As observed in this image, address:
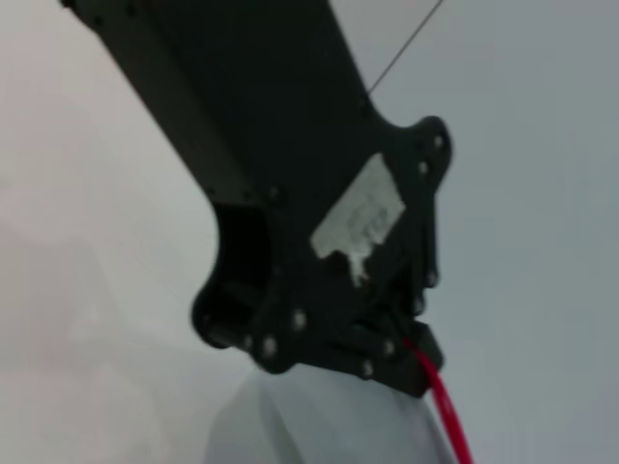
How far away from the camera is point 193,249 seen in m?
0.448

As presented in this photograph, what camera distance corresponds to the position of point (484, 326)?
1.359 feet

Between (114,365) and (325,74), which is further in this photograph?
(114,365)

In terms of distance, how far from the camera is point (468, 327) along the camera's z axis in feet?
1.384

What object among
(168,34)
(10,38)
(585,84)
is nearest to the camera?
(168,34)

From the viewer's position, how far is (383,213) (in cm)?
17.6

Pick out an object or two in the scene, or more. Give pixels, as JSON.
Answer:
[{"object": "zipper", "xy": [445, 411]}]

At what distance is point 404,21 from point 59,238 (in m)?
0.338

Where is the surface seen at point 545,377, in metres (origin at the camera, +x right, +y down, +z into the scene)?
(0.147, 0.093, 0.380)

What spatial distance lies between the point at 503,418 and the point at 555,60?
0.246m

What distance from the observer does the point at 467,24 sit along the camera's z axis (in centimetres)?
46.2

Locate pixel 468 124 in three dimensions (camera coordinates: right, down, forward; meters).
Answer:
(0.117, -0.084, 0.450)

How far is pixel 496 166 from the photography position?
1.399 ft

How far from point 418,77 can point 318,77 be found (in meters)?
0.366

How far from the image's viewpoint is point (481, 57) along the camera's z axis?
0.450 metres

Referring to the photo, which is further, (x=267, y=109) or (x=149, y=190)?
(x=149, y=190)

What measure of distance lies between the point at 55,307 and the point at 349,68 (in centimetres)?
35.0

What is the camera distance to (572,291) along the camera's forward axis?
14.69 inches
